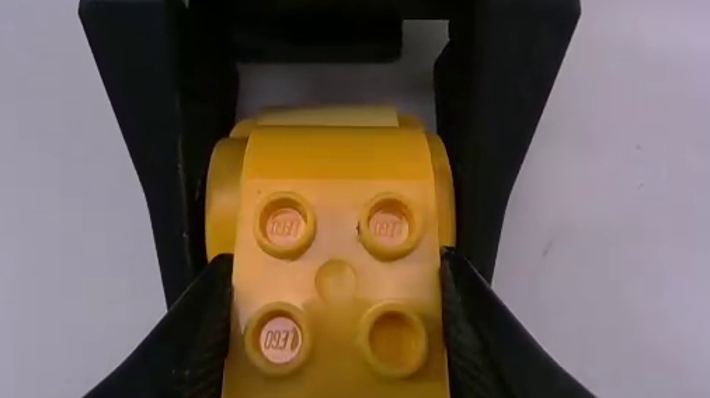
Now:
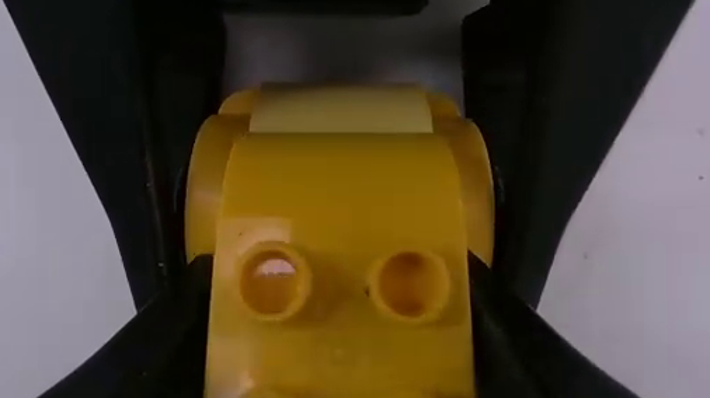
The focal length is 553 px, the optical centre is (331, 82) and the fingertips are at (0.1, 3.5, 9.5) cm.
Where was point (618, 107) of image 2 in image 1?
[532, 102]
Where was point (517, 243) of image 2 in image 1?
[470, 217]
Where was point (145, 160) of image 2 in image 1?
[177, 145]
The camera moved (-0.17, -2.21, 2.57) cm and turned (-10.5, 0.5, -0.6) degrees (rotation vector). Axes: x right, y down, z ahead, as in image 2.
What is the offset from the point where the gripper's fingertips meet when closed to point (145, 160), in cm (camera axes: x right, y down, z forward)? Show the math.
In image 1: (177, 145)
Lens distortion: small
Corrected for the turn = (177, 145) rotated by (10.5, -0.5, 0.6) degrees = (172, 42)
Disparity in y = 42 - 160 = -118 px
Pixels from centre = 42 - 82 = -40 px
Depth = (focal length · move down - pixels from centre · move ahead) / disparity = (553 · (-2.21) - (-40) · 2.57) / (-118) = (-1222.13 - (-102.8)) / (-118) = -1119.33 / (-118) = 9.5 cm
Right of the camera = (x - centre x) · depth / focal length = (145 - 331) · 9.5 / 553 = -3.2 cm
Down from the camera = (y - centre y) · depth / focal length = (160 - 82) · 9.5 / 553 = 1.3 cm
Offset = (right, down, depth) - fingertips = (-3.2, 1.3, 9.5) - (0.1, 3.5, 9.5) = (-3.3, -2.2, 0.0) cm
Between the fingers? no
